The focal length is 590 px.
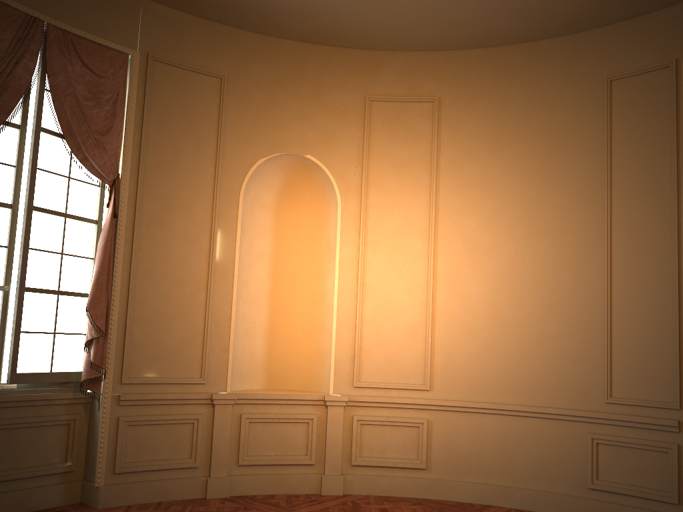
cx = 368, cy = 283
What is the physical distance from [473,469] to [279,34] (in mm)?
4424

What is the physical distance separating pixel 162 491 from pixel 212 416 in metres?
0.71

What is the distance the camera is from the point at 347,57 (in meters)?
5.81

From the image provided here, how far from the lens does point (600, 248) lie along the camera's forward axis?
5.06 m

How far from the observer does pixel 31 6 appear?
4440mm

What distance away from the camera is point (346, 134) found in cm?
574

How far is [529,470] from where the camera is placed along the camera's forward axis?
5153mm

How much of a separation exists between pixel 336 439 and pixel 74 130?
3394 millimetres

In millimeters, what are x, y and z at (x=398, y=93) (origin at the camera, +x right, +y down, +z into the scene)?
(291, -1860, 5800)

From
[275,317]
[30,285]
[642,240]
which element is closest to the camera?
[30,285]

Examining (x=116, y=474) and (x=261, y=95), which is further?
(x=261, y=95)

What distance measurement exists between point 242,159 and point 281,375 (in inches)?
83.4

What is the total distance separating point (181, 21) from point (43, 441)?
373 centimetres

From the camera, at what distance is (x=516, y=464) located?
5203 mm

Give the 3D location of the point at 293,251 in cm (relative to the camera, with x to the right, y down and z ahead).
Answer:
(-76, -33, 599)

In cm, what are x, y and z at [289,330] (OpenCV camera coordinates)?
(-79, 47, 591)

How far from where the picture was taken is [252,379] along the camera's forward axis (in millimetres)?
5723

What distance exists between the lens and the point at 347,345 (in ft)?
18.2

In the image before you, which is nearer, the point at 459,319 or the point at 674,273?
the point at 674,273

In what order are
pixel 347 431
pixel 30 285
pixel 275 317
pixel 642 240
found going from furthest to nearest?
1. pixel 275 317
2. pixel 347 431
3. pixel 642 240
4. pixel 30 285

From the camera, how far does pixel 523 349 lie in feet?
17.3

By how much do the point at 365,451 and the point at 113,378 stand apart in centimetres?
229

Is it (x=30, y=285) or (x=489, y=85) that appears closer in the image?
(x=30, y=285)
